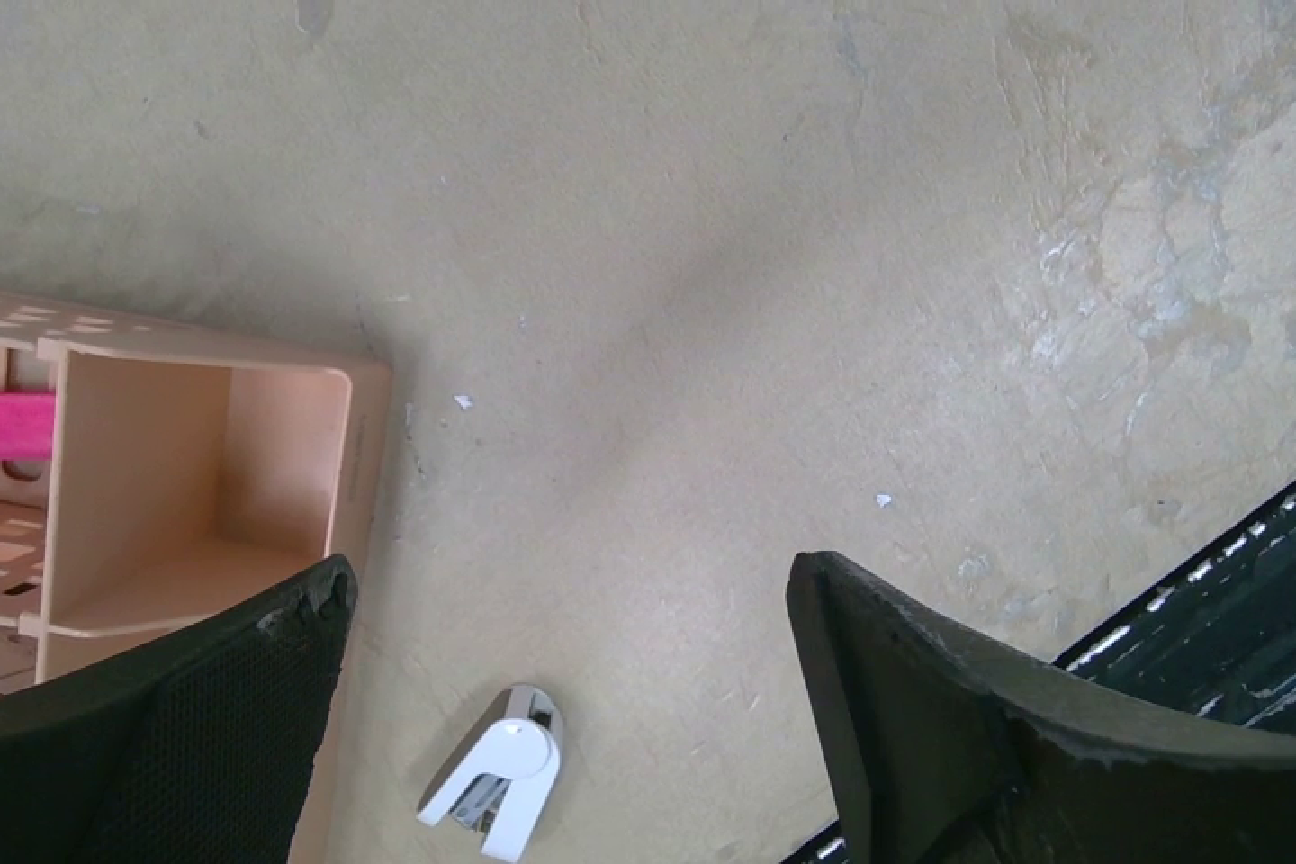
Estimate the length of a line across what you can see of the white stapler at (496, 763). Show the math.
True size ≈ 3.9 cm
Edge pixels: (460, 745), (550, 790)
Apparent size = √((550 - 460)² + (790 - 745)²) = 101 px
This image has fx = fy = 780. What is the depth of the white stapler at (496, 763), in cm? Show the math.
Depth = focal length · true size / apparent size = 780 · 3.9 / 101 = 30.1 cm
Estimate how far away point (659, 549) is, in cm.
30.4
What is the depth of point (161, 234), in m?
0.287
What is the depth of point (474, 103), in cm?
27.7
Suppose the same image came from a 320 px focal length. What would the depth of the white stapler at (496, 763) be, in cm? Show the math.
Depth = focal length · true size / apparent size = 320 · 3.9 / 101 = 12.4 cm
